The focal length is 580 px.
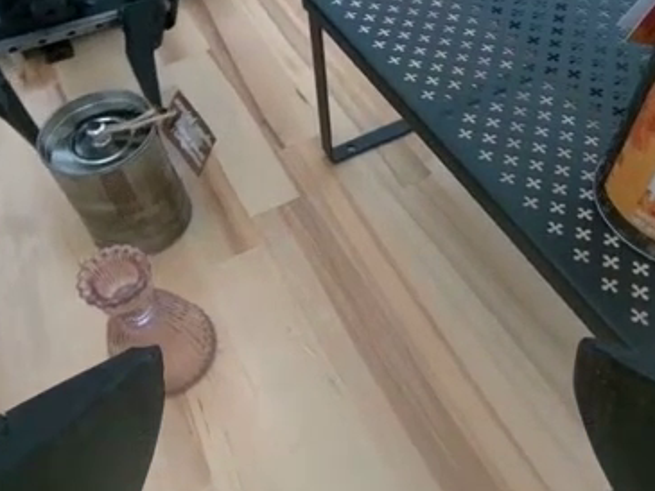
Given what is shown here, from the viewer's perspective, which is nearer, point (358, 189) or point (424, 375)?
point (424, 375)

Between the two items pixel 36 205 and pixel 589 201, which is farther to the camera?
pixel 36 205

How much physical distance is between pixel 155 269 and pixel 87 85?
22.8 centimetres

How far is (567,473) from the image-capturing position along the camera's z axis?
316 millimetres

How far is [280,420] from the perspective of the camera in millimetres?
342

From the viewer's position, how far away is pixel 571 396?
34.1cm

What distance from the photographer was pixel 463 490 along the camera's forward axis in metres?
0.31

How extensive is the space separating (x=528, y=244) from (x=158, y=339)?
211mm

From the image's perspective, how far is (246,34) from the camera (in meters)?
0.56

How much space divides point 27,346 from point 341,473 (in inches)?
8.82

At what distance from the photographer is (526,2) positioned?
33.7cm

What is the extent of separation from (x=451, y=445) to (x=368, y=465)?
0.159 ft

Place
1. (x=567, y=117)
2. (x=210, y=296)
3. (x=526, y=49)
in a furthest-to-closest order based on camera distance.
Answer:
(x=210, y=296) > (x=526, y=49) > (x=567, y=117)

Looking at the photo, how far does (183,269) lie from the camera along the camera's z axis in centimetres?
41.0

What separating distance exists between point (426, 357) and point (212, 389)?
0.439 feet

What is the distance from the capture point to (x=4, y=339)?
0.39 m

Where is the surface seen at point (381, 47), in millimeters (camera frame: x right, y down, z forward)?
(29, -108, 323)

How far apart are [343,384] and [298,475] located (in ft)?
0.20

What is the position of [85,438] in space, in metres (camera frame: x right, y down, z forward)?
(-0.032, 0.025, 0.074)

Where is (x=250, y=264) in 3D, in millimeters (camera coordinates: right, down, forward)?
(-54, 14, 409)

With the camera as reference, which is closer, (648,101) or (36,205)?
(648,101)

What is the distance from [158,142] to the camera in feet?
1.25

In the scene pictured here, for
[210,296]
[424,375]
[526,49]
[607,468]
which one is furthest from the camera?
[210,296]
